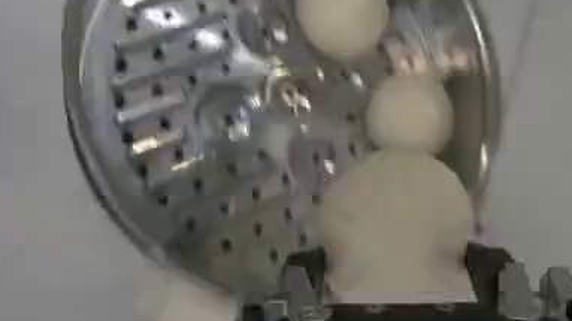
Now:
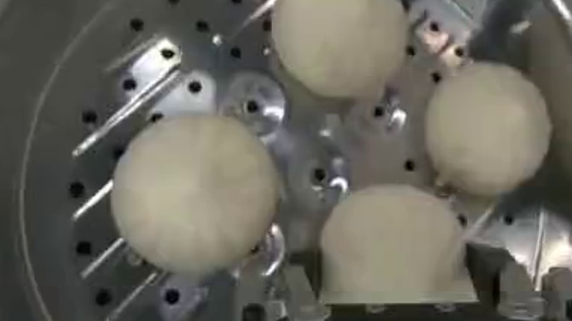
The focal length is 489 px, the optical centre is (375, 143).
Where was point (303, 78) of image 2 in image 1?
[311, 32]
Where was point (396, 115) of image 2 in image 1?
[357, 82]
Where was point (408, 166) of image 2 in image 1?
[349, 118]
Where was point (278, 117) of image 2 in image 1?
[281, 41]
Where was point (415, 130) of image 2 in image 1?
[363, 99]
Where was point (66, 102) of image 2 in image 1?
out of view
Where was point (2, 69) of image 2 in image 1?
out of view
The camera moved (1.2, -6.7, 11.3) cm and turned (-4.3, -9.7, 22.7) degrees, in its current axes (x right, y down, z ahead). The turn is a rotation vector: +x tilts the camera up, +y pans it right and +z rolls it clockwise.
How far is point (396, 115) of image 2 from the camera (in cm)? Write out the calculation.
In image 1: (357, 82)
Lens distortion: small
Without the rotation = (357, 82) rotated by (4.3, 9.7, -22.7) degrees = (408, 40)
Disparity in y = 40 − 115 = -75 px
Pixels from centre = 40 − 143 = -103 px
Depth = (focal length × move down − pixels from centre × move ahead) ÷ disparity = (489 × (-6.7) − (-103) × 11.3) ÷ (-75) = (-3276.3 − (-1163.9)) ÷ (-75) = -2112.4 ÷ (-75) = 28.2 cm
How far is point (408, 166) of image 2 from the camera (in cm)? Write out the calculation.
In image 1: (349, 118)
Lens distortion: small
Without the rotation = (349, 118) rotated by (4.3, 9.7, -22.7) degrees = (415, 78)
Disparity in y = 78 − 166 = -88 px
Pixels from centre = 78 − 143 = -65 px
Depth = (focal length × move down − pixels from centre × move ahead) ÷ disparity = (489 × (-6.7) − (-65) × 11.3) ÷ (-88) = (-3276.3 − (-734.5)) ÷ (-88) = -2541.8 ÷ (-88) = 28.9 cm
